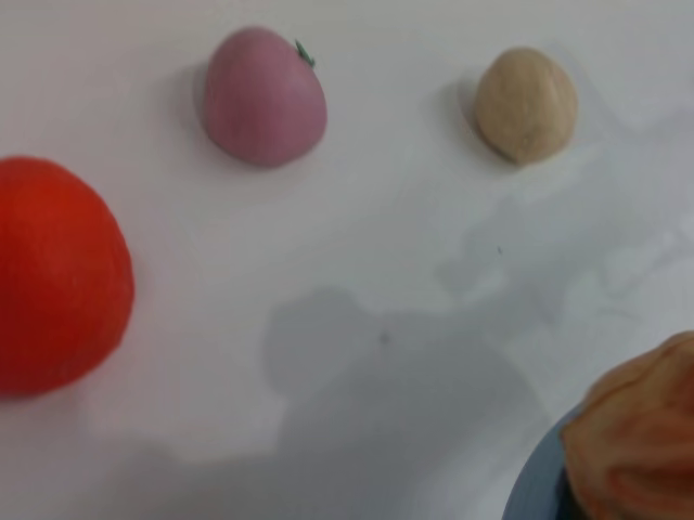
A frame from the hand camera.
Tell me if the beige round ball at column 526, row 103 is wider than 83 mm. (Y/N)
N.
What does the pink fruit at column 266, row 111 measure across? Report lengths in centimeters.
Around 5.6 cm across.
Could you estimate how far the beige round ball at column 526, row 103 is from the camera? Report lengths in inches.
14.4 in, roughly.
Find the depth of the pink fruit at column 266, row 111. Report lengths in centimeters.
29.8 cm from the camera.
